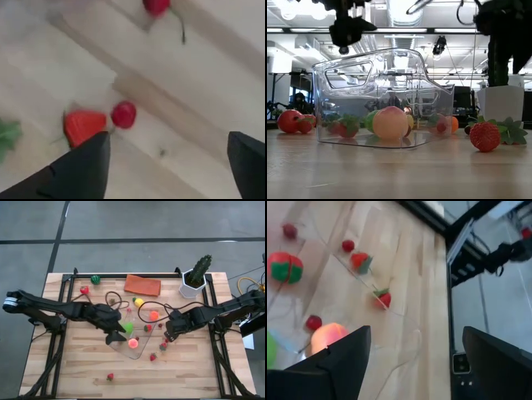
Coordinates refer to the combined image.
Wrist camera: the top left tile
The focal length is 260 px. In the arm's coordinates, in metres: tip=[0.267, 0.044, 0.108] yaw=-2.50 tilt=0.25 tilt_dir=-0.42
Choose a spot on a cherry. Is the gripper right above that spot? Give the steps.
Cherry: at (123, 113)
Going straight down, the gripper lands at: (181, 100)
Offset right in the picture ~ -0.049 m
Offset up in the picture ~ -0.010 m
Picture right, in the arm's axes = (cos(yaw), sin(yaw)) = (cos(-2.50), sin(-2.50)) = (-0.801, -0.598)
Picture up, in the arm's axes = (-sin(yaw), cos(yaw)) = (0.598, -0.801)
Move = offset right * picture right + offset up * picture up = -0.049 * (-0.801, -0.598) + (-0.010) * (0.598, -0.801) = (0.033, 0.037) m
Target = tip + move = (0.267, 0.044) + (0.033, 0.037) = (0.300, 0.081) m
Distance to move = sqrt(0.033**2 + 0.037**2) = 0.050 m
Lined up (within 0.02 m)? 0.050 >= 0.02, so no
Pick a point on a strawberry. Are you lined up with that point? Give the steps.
Strawberry: at (85, 125)
Going straight down, the gripper lands at: (181, 100)
Offset right in the picture ~ -0.080 m
Offset up in the picture ~ -0.019 m
Picture right, in the arm's axes = (cos(yaw), sin(yaw)) = (cos(-2.50), sin(-2.50)) = (-0.801, -0.598)
Picture up, in the arm's axes = (-sin(yaw), cos(yaw)) = (0.598, -0.801)
Move = offset right * picture right + offset up * picture up = -0.080 * (-0.801, -0.598) + (-0.019) * (0.598, -0.801) = (0.053, 0.063) m
Target = tip + move = (0.267, 0.044) + (0.053, 0.063) = (0.320, 0.107) m
Distance to move = sqrt(0.053**2 + 0.063**2) = 0.082 m
Lined up (within 0.02 m)? 0.082 >= 0.02, so no
